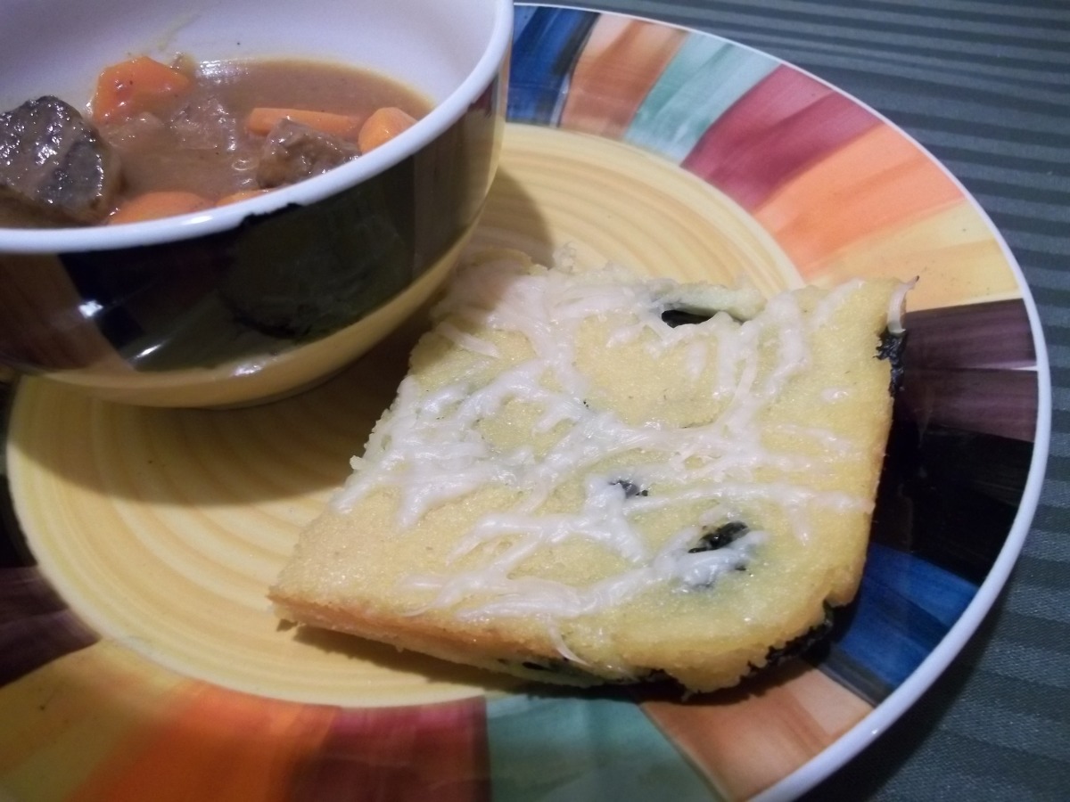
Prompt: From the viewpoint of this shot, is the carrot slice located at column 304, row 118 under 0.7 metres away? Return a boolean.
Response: True

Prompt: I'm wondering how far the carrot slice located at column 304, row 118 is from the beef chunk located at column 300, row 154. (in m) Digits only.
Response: 0.045

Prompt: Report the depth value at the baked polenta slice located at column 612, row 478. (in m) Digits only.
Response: 0.283

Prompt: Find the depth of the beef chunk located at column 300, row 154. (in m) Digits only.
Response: 0.315

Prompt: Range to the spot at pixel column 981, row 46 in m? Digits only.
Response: 0.484

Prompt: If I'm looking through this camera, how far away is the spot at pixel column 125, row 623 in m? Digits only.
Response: 0.283

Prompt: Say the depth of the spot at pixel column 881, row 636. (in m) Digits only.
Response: 0.261

